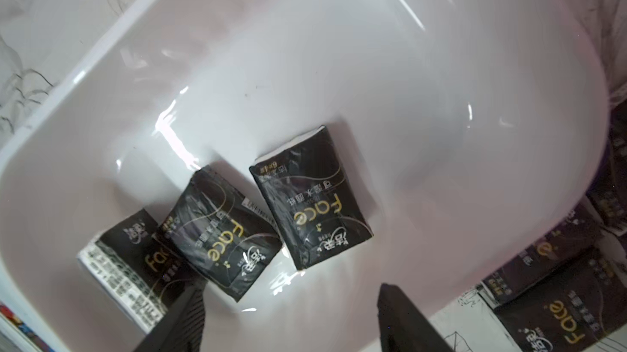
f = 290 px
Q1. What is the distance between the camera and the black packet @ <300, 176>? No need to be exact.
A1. 15 cm.

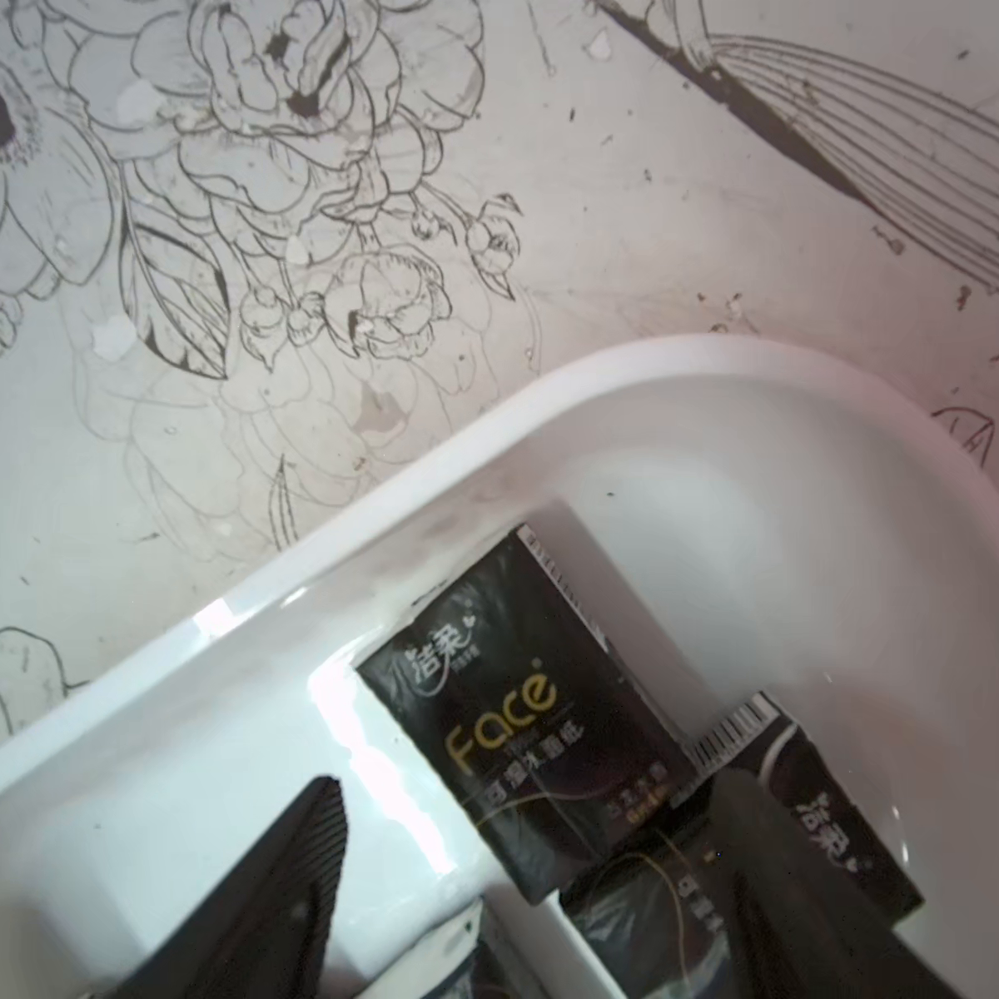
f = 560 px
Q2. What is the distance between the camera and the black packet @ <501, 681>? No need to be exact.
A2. 12 cm.

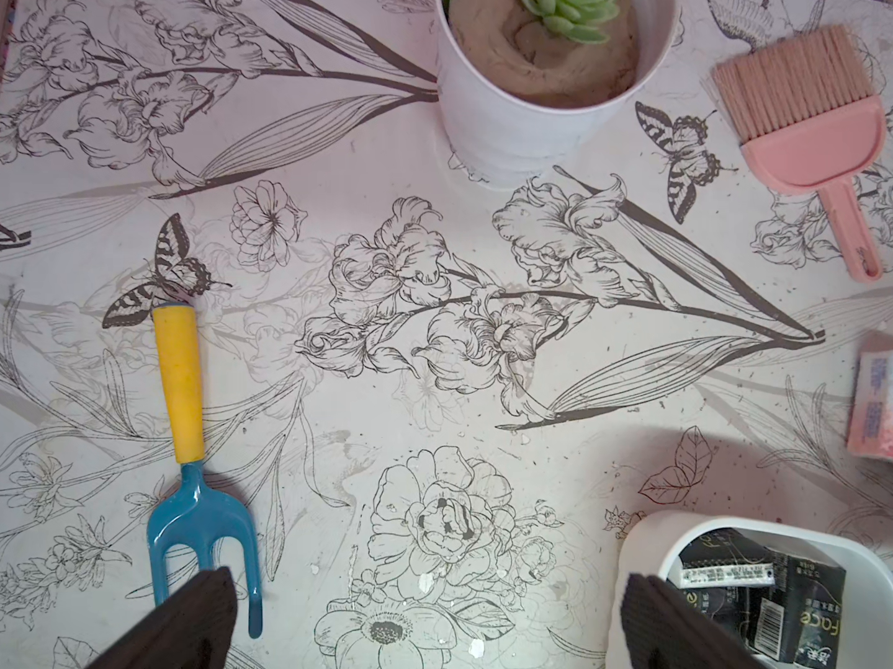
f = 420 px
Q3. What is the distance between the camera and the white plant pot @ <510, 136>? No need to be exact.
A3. 24 cm.

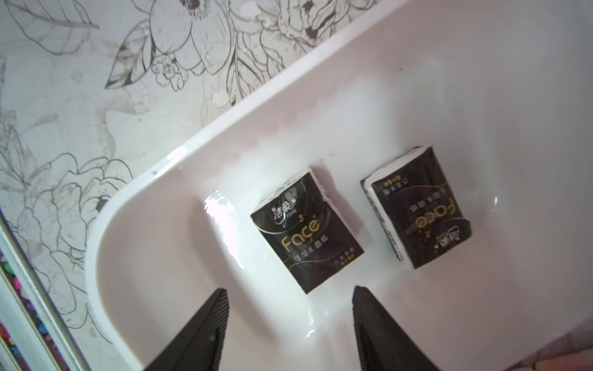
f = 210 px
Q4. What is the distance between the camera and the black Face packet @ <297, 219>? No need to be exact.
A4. 13 cm.

